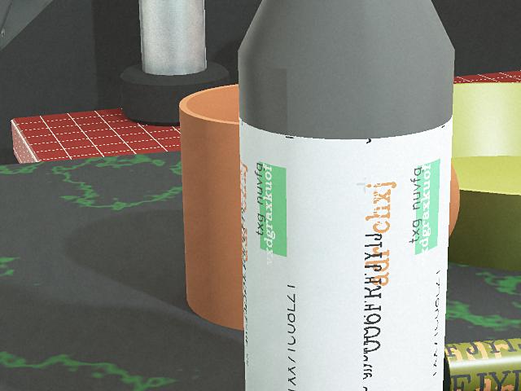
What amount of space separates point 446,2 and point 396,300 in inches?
28.16

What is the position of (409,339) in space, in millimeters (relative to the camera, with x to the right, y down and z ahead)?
(44, 43, 329)

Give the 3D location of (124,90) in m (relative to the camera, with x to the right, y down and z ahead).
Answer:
(-0.099, -0.076, 0.807)

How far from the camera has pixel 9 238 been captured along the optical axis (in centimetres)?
57.4

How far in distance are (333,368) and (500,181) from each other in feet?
1.119

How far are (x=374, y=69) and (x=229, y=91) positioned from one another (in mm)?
207

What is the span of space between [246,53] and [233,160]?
123 millimetres

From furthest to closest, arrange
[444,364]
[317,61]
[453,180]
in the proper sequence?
[453,180] → [444,364] → [317,61]

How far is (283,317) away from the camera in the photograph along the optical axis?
1.079ft

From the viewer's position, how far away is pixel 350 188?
0.310 meters

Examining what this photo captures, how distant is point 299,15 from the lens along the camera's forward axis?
1.004 ft

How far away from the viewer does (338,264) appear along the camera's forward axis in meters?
0.317

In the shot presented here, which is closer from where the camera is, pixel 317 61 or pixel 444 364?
pixel 317 61

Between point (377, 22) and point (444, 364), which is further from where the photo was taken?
point (444, 364)

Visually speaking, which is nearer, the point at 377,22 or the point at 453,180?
the point at 377,22

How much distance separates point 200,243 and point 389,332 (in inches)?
6.01

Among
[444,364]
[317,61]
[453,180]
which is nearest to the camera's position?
[317,61]

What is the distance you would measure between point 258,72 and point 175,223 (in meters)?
0.287

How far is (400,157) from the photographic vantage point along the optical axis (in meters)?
0.310

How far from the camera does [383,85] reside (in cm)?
30.2

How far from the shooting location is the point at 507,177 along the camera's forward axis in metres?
0.648

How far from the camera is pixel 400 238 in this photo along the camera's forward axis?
31.7 cm

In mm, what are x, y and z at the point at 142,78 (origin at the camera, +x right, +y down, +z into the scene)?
(-85, -84, 794)
